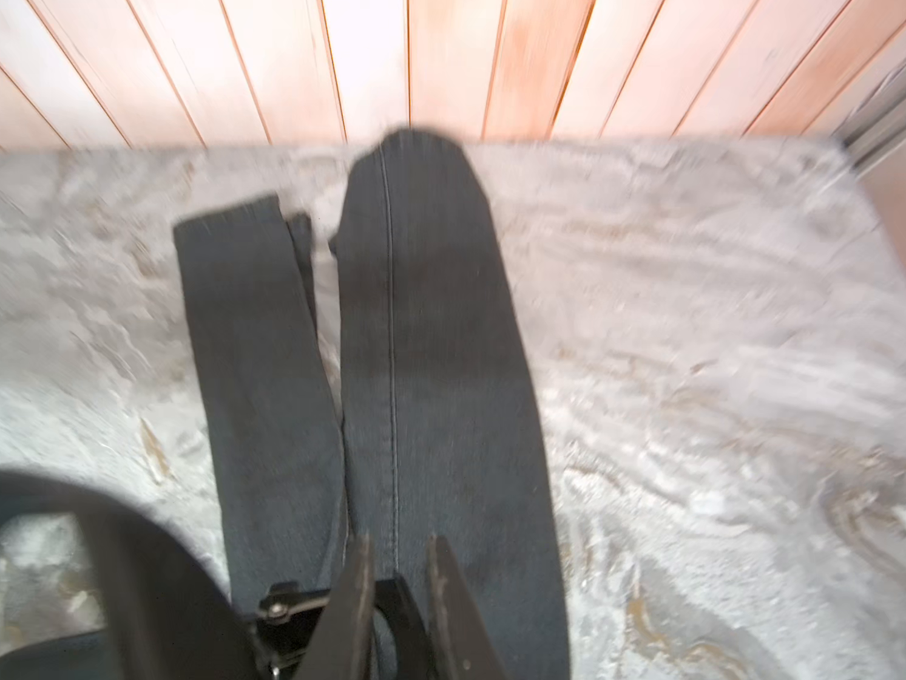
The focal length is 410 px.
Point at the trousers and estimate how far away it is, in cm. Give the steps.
Pixel: (429, 462)
Edge pixels: (213, 458), (536, 405)
Span in pixels = √((536 − 213)² + (458 − 405)²) = 327 px
Actual span ≈ 23.4 cm
Depth = focal length × actual span ÷ span in pixels = 410 × 23.4 ÷ 327 = 29.3 cm
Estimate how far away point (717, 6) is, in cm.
29.3
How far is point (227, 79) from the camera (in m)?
0.360
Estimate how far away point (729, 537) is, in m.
0.265
